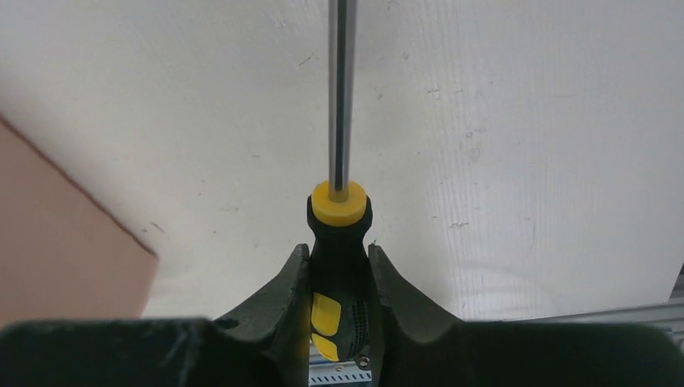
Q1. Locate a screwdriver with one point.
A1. (339, 215)

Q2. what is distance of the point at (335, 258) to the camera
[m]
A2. 0.125 m

